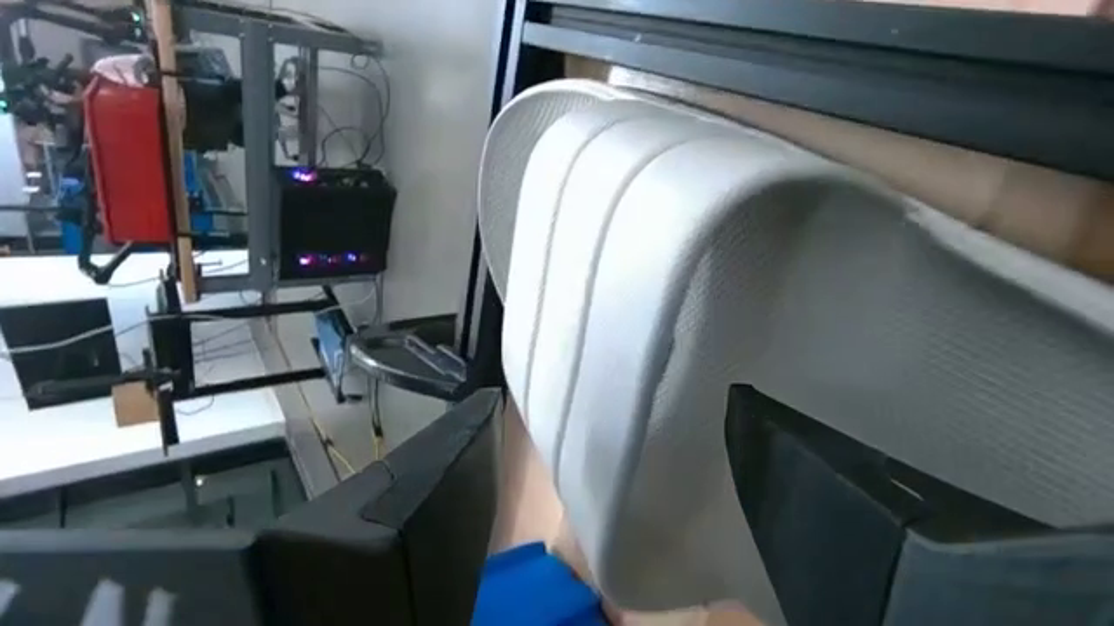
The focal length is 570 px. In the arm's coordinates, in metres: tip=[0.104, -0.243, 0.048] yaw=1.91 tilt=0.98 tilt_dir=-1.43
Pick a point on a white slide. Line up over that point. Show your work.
White slide: at (697, 315)
Spot straight below the gripper: (626, 407)
Gap right in the picture ≈ 0.010 m
Gap up in the picture ≈ 0.020 m
Picture right, in the arm's axes = (cos(yaw), sin(yaw)) = (cos(1.91), sin(1.91)) = (-0.333, 0.943)
Picture up, in the arm's axes = (-sin(yaw), cos(yaw)) = (-0.943, -0.333)
Move = gap right * picture right + gap up * picture up = 0.010 * (-0.333, 0.943) + 0.020 * (-0.943, -0.333) = (-0.022, 0.003) m
New position = tip + move = (0.104, -0.243) + (-0.022, 0.003) = (0.082, -0.240) m
Length of the move = sqrt((-0.022)^2 + 0.003^2) = 0.022 m
Lined up to begin with (within 0.02 m)? 0.022 >= 0.02, so no
